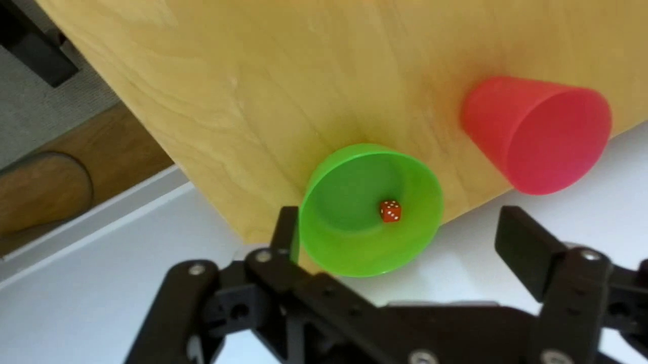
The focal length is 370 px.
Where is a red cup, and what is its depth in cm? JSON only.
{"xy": [536, 123], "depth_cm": 23.7}
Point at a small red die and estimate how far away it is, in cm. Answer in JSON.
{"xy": [390, 208], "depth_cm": 33.8}
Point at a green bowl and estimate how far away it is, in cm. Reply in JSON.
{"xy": [358, 246], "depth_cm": 34.9}
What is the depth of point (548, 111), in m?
0.234
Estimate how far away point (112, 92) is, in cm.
99.3
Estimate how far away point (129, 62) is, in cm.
25.6
